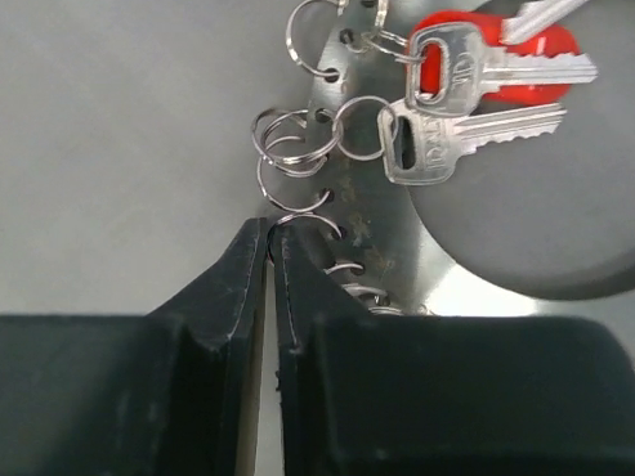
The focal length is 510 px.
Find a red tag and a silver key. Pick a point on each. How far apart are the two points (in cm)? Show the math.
Red tag: pixel (557, 40), depth ~ 13.6 cm
Silver key: pixel (477, 70), depth ~ 13.5 cm
Difference across the image ~ 2.4 cm
Depth difference = 13.6 - 13.5 = 0.1 cm
Straight-line distance = sqrt(difference across the image**2 + depth difference**2) = sqrt(2.4**2 + 0.1**2) = 2.4 cm
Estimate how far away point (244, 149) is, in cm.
15.0
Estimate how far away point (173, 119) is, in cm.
15.1
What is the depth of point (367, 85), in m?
0.142
